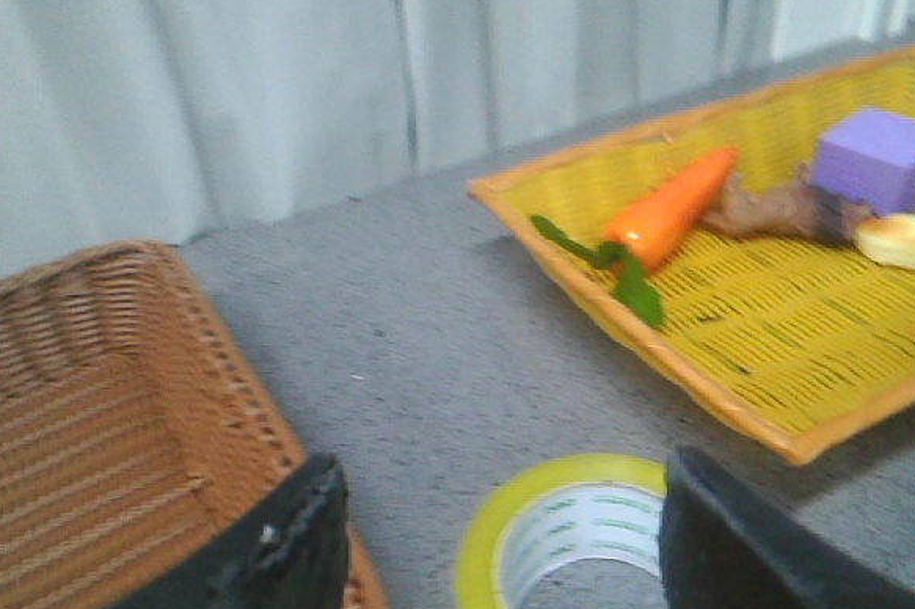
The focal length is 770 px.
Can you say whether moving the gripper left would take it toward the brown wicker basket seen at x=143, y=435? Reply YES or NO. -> YES
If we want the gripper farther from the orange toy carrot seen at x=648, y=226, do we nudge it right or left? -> left
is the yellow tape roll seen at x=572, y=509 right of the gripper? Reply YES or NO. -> YES
